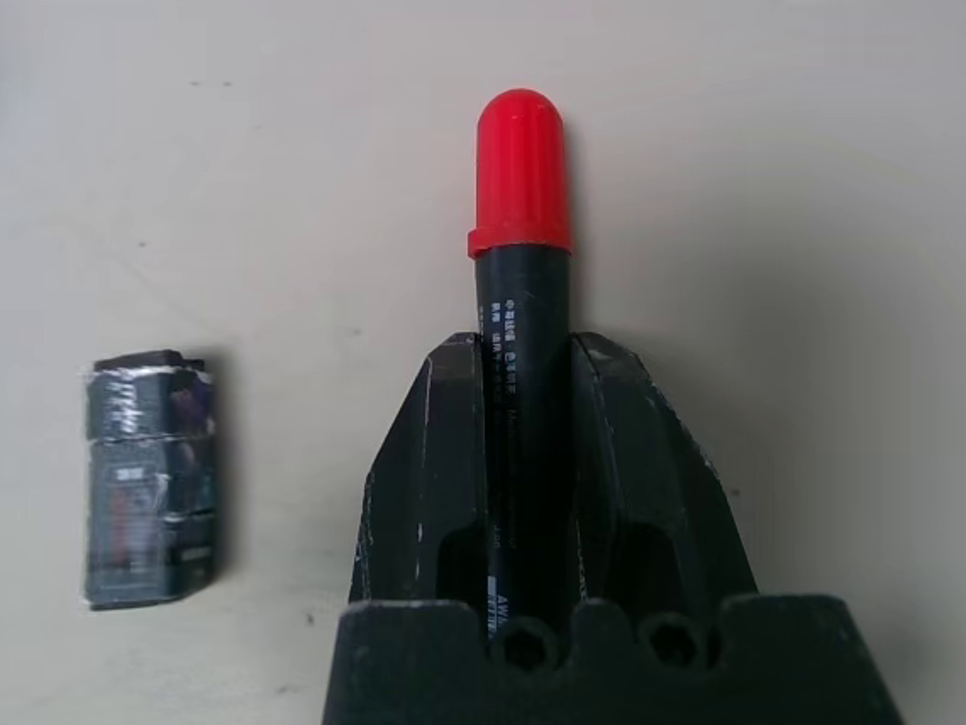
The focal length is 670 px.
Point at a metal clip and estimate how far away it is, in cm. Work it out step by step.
Location: (149, 480)
Endpoints: (153, 351), (153, 605)
Size in the image = 605 - 351 = 254 px
Real size ~ 4.3 cm
Distance = focal length * real size / size in the image = 670 * 4.3 / 254 = 11.3 cm
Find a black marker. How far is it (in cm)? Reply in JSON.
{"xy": [516, 334], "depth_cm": 11.5}
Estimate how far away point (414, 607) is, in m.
0.062
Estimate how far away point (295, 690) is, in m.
0.117
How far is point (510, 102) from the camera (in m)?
0.133
